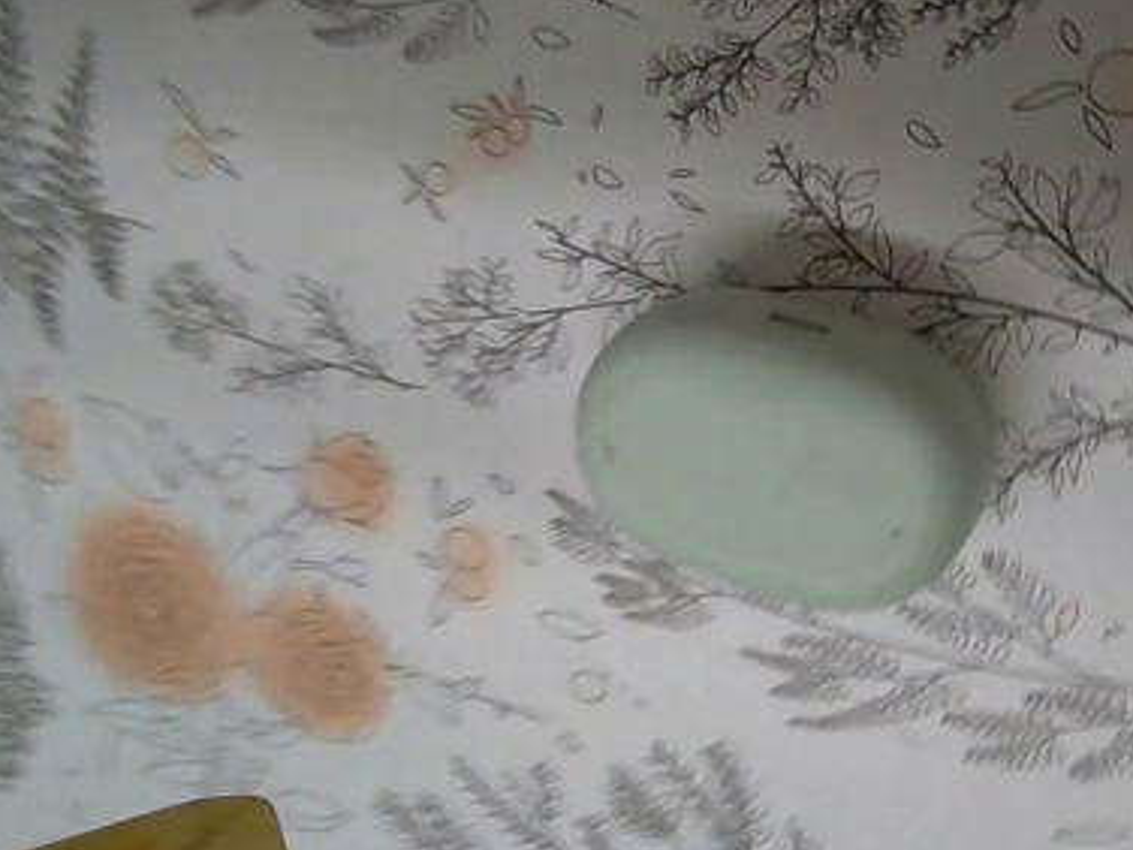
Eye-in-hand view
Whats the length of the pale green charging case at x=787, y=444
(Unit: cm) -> 5.8 centimetres.
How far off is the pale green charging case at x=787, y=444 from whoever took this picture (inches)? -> 6.2 inches.
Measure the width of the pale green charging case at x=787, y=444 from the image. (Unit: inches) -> 1.6 inches.
